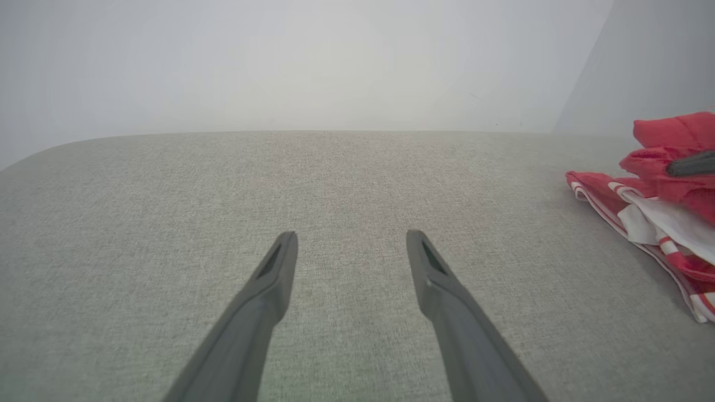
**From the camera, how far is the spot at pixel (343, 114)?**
Roughly 22.1 in

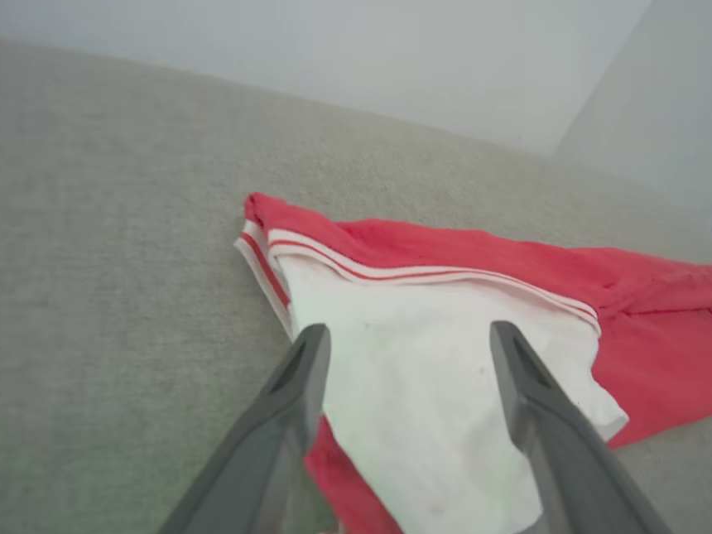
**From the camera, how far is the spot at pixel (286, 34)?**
Roughly 18.6 in

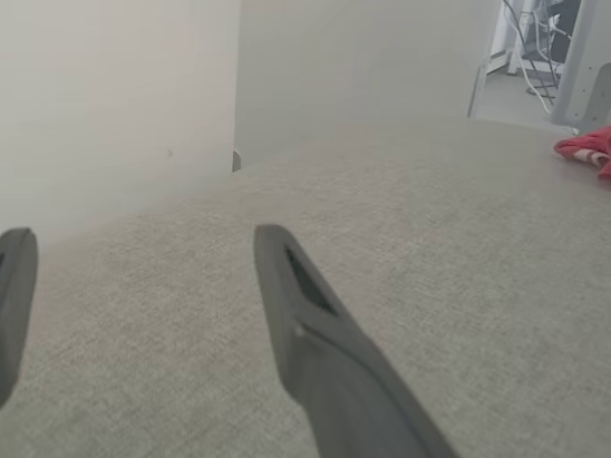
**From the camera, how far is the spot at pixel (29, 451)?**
Roughly 6.2 in

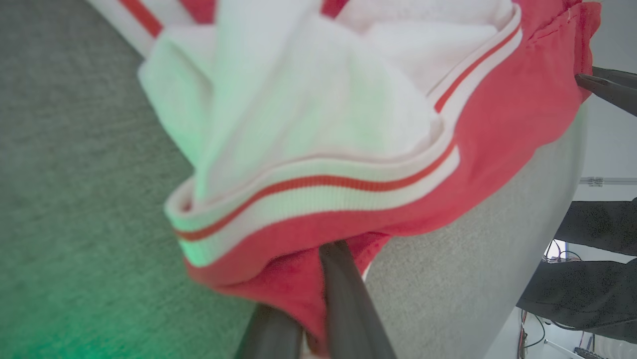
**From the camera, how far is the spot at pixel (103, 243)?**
Roughly 2.6 in

